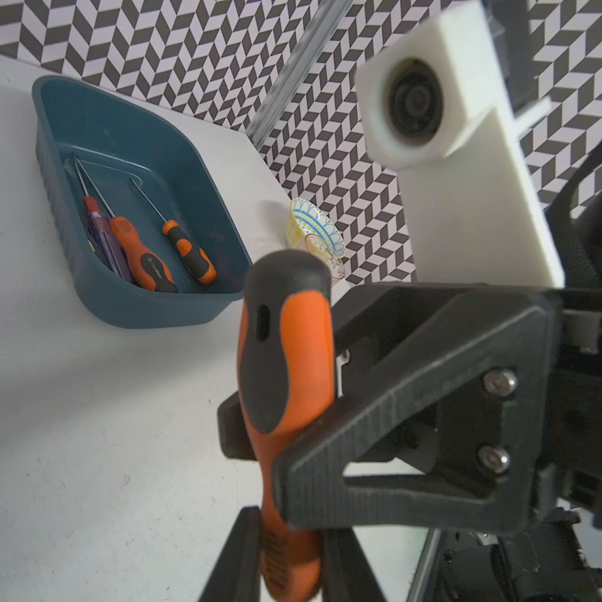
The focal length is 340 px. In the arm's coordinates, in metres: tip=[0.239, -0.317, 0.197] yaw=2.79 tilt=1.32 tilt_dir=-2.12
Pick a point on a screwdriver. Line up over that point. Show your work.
Screwdriver: at (286, 364)
Where the gripper would land: (268, 506)
Gap right in the picture ≈ -0.016 m (measured in the arm's xy plane; from this camera angle, the point appears right of the landing spot)
Gap up in the picture ≈ 0.022 m
Picture right, in the arm's axes = (cos(yaw), sin(yaw)) = (cos(2.79), sin(2.79)) = (-0.939, 0.344)
Picture up, in the arm's axes = (-sin(yaw), cos(yaw)) = (-0.344, -0.939)
Move = gap right × picture right + gap up × picture up = -0.016 × (-0.939, 0.344) + 0.022 × (-0.344, -0.939) = (0.007, -0.026) m
New position = tip + move = (0.239, -0.317) + (0.007, -0.026) = (0.246, -0.343) m
Distance to move = √(0.007² + (-0.026)²) = 0.027 m
Lined up to begin with (within 0.02 m)? 0.027 ≥ 0.02, so no
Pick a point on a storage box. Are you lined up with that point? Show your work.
Storage box: at (161, 313)
Where the gripper would land: (268, 506)
Gap right in the picture ≈ -0.010 m
Gap up in the picture ≈ 0.178 m
Picture right, in the arm's axes = (cos(yaw), sin(yaw)) = (cos(2.79), sin(2.79)) = (-0.939, 0.344)
Picture up, in the arm's axes = (-sin(yaw), cos(yaw)) = (-0.344, -0.939)
Move = gap right × picture right + gap up × picture up = -0.010 × (-0.939, 0.344) + 0.178 × (-0.344, -0.939) = (-0.052, -0.171) m
New position = tip + move = (0.239, -0.317) + (-0.052, -0.171) = (0.187, -0.488) m
Distance to move = √((-0.052)² + (-0.171)²) = 0.179 m
Lined up (within 0.02 m)? 0.179 ≥ 0.02, so no
